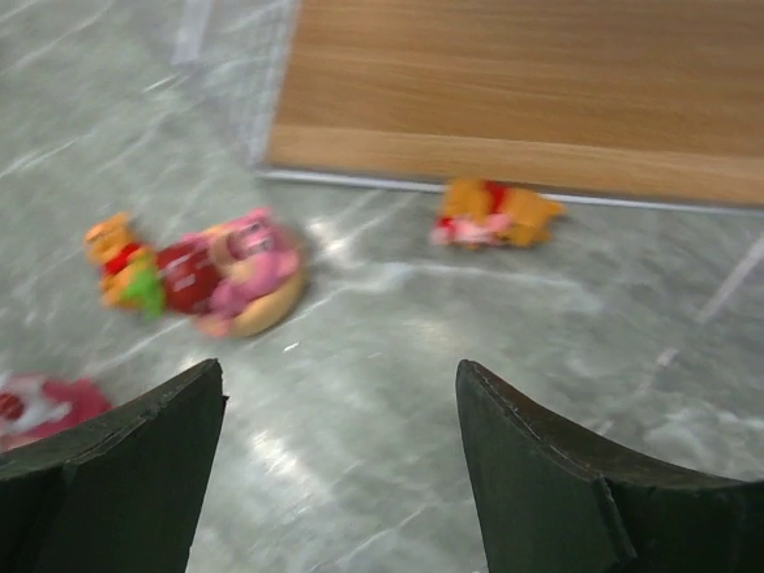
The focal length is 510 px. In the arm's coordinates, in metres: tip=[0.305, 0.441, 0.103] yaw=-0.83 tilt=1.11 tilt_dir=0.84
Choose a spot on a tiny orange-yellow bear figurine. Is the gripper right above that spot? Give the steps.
Tiny orange-yellow bear figurine: pixel (481, 214)
Going straight down, the gripper lands at: (382, 393)
Error right in the picture ≈ 0.046 m
Error up in the picture ≈ 0.071 m
Picture right, in the arm's axes = (cos(yaw), sin(yaw)) = (cos(-0.83), sin(-0.83)) = (0.675, -0.738)
Picture up, in the arm's axes = (-sin(yaw), cos(yaw)) = (0.738, 0.675)
Move = error right × picture right + error up × picture up = 0.046 × (0.675, -0.738) + 0.071 × (0.738, 0.675) = (0.083, 0.014) m
New position = tip + move = (0.305, 0.441) + (0.083, 0.014) = (0.388, 0.455) m
Length of the move = √(0.083² + 0.014²) = 0.084 m
Lined up (within 0.02 m)? 0.084 ≥ 0.02, so no
